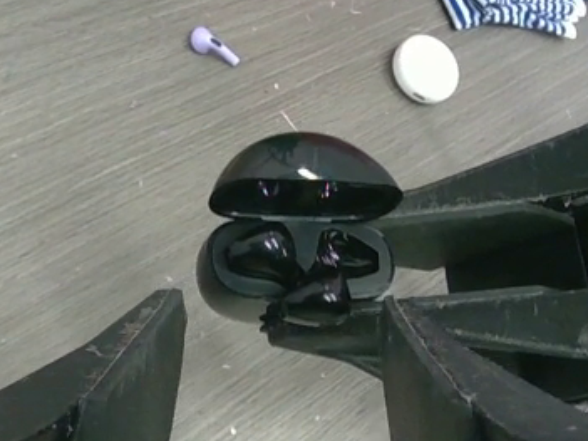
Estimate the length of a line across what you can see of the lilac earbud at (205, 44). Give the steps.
True size ≈ 3.2 cm
Opposite edges: (192, 32), (231, 66)
Apparent size = √((231 − 192)² + (66 − 32)²) = 52 px
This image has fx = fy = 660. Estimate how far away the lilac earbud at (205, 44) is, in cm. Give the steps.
Distance = focal length × true size / apparent size = 660 × 3.2 / 52 = 40.6 cm
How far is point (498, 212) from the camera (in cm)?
17.1
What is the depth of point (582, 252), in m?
0.185
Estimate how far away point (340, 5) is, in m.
0.460
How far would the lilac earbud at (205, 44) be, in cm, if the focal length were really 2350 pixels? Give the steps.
Distance = focal length × true size / apparent size = 2350 × 3.2 / 52 = 144.6 cm
